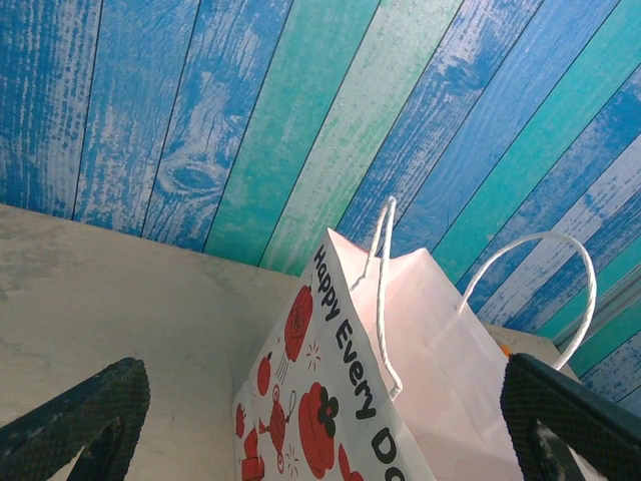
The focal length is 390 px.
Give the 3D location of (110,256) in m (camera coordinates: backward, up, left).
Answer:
(-0.531, -0.021, 0.289)

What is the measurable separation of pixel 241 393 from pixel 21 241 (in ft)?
1.122

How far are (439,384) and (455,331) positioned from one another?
4.6 cm

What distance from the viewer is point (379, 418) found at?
0.668ft

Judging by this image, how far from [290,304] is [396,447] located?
165 millimetres

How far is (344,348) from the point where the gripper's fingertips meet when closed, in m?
0.155

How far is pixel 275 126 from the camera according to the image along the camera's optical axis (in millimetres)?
535

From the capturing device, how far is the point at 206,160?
0.549 m

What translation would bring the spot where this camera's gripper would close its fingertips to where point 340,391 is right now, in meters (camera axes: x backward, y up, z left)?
(-0.146, -0.060, -0.010)

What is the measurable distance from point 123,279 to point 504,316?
2.445 ft

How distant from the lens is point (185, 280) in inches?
21.94

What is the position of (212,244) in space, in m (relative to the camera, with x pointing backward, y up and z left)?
(-0.630, -0.005, 0.176)

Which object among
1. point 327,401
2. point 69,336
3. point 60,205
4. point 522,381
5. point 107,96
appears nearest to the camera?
point 522,381

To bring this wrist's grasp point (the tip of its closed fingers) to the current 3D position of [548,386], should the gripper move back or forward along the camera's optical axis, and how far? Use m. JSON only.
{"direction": "back", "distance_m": 0.020}

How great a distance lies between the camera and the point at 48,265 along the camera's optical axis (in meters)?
0.478

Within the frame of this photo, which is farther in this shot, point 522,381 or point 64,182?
point 64,182

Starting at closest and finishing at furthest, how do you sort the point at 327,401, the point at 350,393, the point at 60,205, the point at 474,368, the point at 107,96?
the point at 350,393, the point at 327,401, the point at 474,368, the point at 107,96, the point at 60,205

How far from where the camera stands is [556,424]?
74 mm

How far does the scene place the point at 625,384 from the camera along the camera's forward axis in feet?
2.590

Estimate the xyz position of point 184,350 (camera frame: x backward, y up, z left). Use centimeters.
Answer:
(-47.0, -13.2, 16.6)

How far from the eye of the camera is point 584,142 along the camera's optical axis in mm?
614

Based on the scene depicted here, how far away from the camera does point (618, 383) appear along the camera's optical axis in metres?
0.802

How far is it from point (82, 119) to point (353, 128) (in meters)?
0.352

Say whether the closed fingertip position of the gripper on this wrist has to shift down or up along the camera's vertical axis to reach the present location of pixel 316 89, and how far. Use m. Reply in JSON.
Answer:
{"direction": "up", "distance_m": 0.232}

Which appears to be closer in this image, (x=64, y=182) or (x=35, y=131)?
(x=35, y=131)

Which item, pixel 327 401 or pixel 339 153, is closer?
pixel 327 401

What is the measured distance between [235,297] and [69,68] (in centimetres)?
35.3
